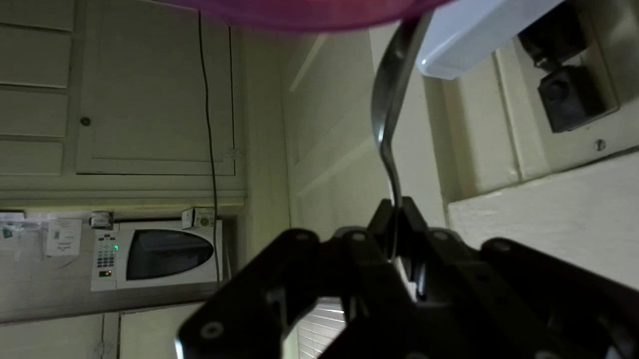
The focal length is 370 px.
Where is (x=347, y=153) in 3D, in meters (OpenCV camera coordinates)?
(0.064, -0.060, 0.835)

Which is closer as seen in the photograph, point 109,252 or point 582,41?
point 582,41

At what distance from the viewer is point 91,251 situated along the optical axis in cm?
140.3

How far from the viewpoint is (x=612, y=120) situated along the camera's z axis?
0.688 ft

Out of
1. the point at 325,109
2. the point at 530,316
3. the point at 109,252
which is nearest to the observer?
the point at 530,316

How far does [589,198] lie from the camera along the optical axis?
214 millimetres

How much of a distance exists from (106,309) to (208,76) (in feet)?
3.137

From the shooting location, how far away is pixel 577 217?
0.725 ft

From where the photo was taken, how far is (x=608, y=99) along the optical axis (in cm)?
20.9

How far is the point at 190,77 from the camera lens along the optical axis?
4.528ft

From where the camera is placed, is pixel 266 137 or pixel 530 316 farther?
pixel 266 137

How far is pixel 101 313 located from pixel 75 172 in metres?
0.518

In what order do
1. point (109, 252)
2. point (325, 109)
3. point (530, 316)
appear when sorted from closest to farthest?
point (530, 316), point (325, 109), point (109, 252)

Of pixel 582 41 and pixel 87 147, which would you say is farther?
pixel 87 147

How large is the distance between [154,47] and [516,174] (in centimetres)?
140.6

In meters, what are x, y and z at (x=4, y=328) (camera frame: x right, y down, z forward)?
(-1.029, 0.488, 1.218)

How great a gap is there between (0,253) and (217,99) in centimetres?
97.6

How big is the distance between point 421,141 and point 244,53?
1209mm

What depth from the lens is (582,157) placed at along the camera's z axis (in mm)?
225

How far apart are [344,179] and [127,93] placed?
2.948 ft

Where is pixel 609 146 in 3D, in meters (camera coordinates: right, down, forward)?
(0.167, -0.019, 0.211)

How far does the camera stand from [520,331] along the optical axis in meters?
0.075

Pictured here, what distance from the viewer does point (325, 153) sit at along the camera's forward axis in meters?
0.965
